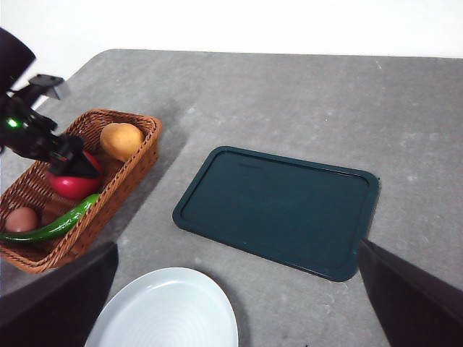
1. How far to the side of the end effector does the dark green tray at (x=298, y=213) lie (millimeters)? Number only. Use signs: + is right.
+83
2. How far is the dark green tray from where the picture was taken (millimeters)? Number only.
445
